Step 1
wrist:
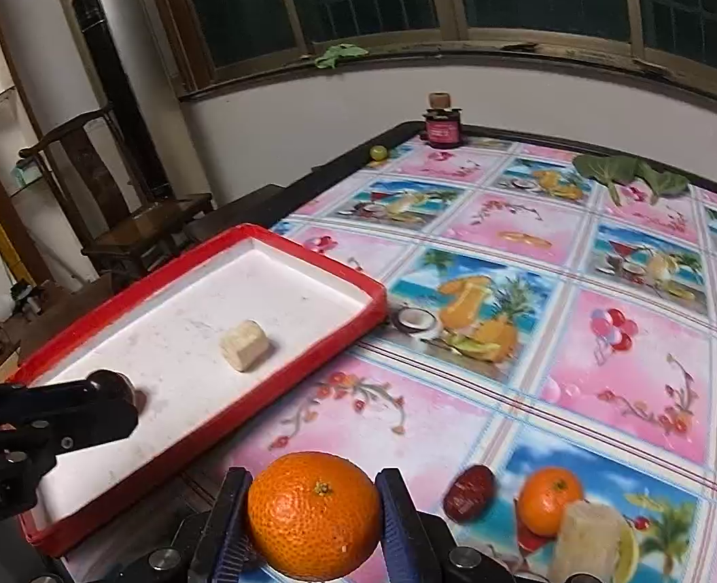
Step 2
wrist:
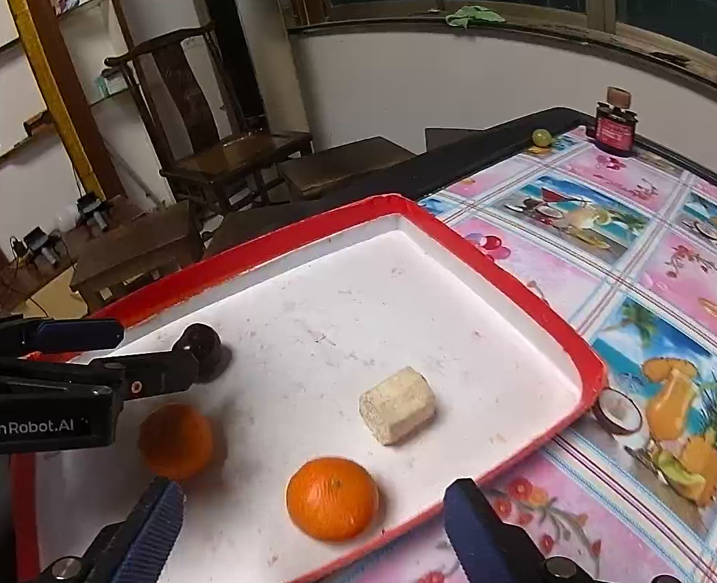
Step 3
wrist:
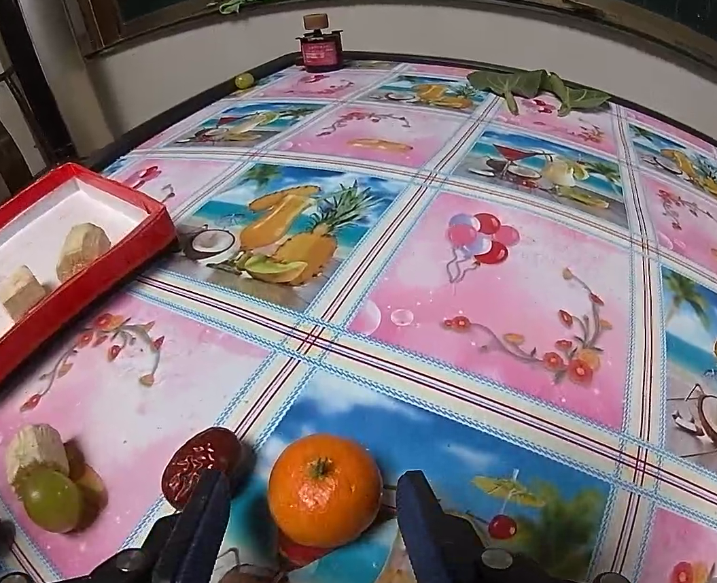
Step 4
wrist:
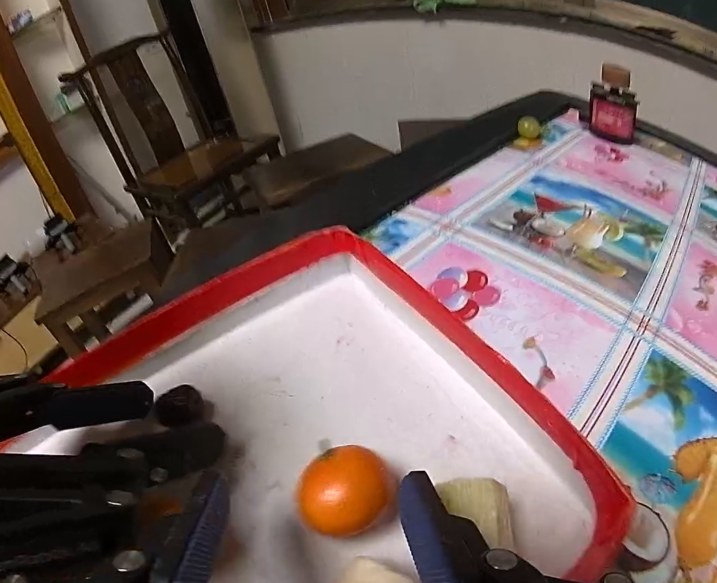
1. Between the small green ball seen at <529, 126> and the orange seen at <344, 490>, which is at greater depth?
The small green ball.
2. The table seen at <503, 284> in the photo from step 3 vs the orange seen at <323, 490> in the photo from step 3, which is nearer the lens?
The orange.
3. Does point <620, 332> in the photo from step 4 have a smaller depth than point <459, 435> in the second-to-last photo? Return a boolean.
False
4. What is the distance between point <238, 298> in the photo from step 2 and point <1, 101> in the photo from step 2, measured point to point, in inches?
~73.4 in.
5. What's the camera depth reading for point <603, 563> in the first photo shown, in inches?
~5.0 in.
